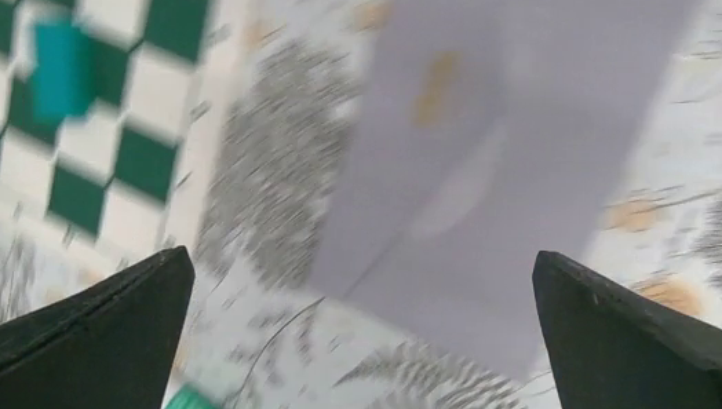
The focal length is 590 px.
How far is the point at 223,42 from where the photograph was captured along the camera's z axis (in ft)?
0.884

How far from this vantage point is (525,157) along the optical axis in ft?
0.781

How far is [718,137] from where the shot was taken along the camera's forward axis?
214 mm

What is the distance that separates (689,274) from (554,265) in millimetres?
126

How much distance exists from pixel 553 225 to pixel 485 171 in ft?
0.115

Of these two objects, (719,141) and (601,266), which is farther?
(601,266)

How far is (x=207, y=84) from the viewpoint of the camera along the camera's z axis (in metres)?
0.278

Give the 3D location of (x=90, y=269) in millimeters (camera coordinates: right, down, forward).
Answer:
(-151, 36, 332)

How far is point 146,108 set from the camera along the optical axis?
0.958ft

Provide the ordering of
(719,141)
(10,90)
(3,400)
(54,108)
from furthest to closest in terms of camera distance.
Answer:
(10,90), (54,108), (719,141), (3,400)

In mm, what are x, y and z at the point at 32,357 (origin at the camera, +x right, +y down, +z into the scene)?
(-46, 21, 82)

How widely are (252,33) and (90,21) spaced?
0.090 m

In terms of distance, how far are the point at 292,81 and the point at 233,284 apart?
10.8 cm

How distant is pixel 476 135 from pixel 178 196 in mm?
152

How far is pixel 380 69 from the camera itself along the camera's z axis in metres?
0.249

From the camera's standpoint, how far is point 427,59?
0.792 feet

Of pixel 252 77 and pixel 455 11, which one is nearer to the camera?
pixel 455 11

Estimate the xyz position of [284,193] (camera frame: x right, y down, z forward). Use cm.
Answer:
(-3.6, -0.5, 27.9)

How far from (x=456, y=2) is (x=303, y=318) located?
164 millimetres

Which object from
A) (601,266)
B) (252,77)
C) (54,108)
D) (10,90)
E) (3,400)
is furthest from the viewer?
(10,90)

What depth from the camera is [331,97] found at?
0.259 meters

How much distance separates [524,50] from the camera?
0.749ft
